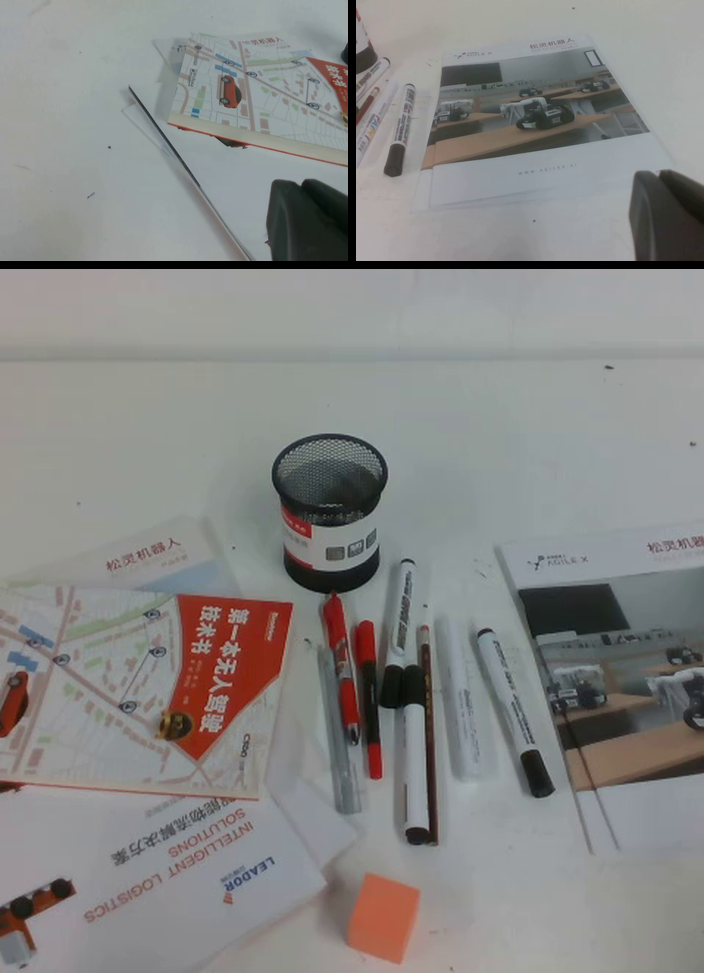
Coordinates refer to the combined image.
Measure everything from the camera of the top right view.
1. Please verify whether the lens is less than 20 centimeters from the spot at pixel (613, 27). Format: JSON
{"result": false}
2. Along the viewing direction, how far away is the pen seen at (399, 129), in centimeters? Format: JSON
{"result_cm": 36.3}
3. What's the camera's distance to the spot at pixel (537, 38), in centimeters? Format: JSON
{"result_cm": 51.7}
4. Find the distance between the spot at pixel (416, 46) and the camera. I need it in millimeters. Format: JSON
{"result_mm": 536}
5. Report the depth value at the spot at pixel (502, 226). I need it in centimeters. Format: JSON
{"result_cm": 26.3}
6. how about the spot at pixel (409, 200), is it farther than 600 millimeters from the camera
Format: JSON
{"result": false}
